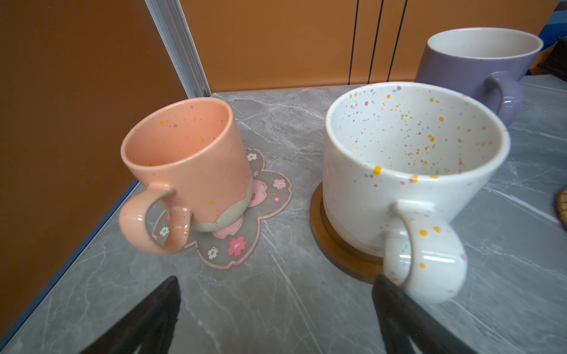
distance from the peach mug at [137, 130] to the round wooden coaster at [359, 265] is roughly 21 centimetres
